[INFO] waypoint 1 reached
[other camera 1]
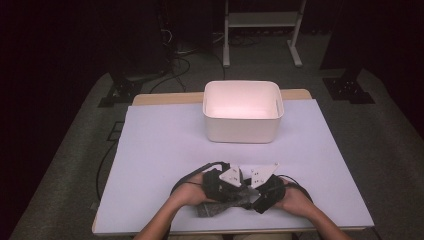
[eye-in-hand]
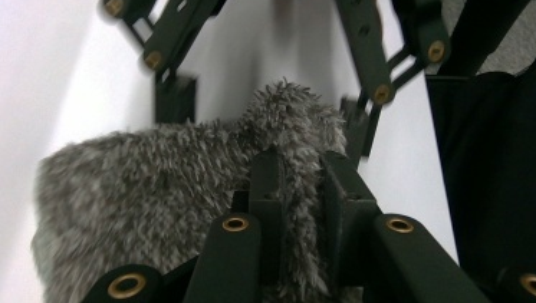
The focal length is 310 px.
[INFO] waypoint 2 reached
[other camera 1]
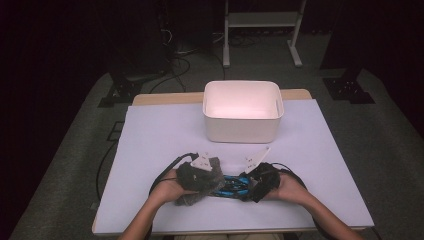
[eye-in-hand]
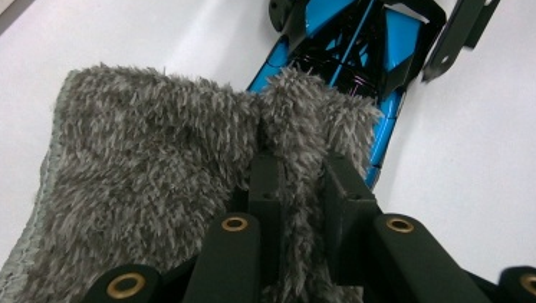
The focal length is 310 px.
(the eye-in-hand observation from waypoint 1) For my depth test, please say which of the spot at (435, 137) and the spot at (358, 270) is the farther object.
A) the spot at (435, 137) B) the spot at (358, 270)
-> A)
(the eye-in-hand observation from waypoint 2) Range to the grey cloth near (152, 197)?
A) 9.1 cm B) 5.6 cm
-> A)
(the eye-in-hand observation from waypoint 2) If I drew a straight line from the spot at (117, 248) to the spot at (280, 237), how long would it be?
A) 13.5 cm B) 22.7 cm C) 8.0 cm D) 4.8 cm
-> D)
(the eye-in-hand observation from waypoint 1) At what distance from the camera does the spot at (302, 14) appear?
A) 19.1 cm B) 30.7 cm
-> A)
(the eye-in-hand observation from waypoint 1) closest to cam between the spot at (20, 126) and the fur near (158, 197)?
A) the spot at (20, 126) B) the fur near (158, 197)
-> B)
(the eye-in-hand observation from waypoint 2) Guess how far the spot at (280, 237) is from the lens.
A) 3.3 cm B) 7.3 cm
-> B)
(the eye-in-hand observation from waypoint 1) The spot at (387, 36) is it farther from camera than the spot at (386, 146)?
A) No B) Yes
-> B)
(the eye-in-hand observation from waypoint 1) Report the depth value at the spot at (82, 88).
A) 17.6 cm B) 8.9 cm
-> A)
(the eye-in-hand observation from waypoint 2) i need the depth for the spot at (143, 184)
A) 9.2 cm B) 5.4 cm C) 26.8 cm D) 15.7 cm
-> A)
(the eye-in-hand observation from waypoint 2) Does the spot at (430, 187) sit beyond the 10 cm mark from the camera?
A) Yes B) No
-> A)
